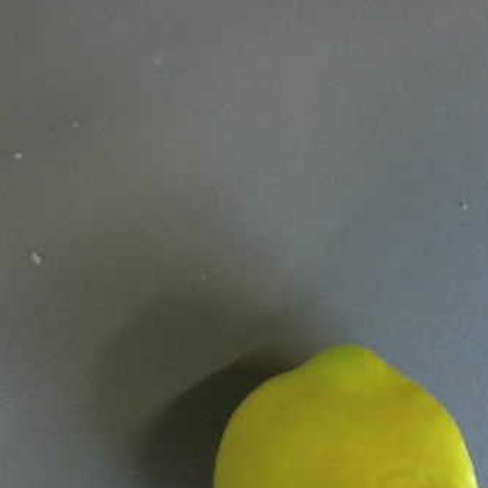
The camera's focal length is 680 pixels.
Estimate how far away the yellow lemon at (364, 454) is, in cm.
15.2
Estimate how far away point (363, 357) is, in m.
0.16
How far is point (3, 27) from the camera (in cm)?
18.2
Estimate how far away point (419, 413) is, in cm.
15.2
